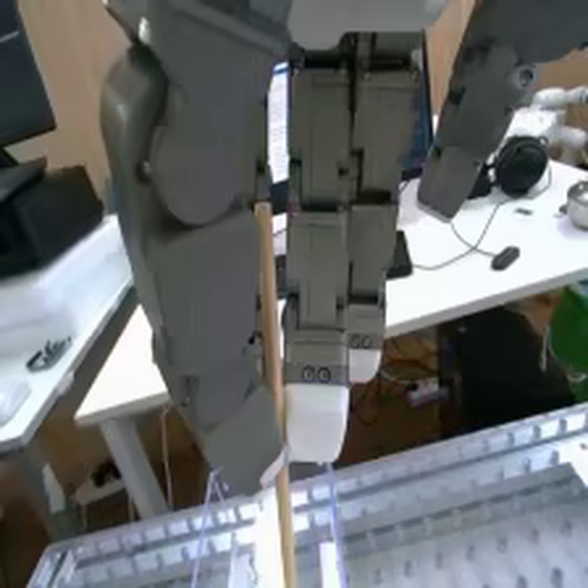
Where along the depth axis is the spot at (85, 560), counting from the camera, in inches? 14.5 in
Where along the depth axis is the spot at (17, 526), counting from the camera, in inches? 61.9 in
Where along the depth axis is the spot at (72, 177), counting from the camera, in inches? 39.6 in
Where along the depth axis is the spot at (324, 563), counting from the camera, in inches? 11.9 in
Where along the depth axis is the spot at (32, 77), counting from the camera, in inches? 32.7 in
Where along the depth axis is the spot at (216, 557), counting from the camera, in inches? 13.5 in
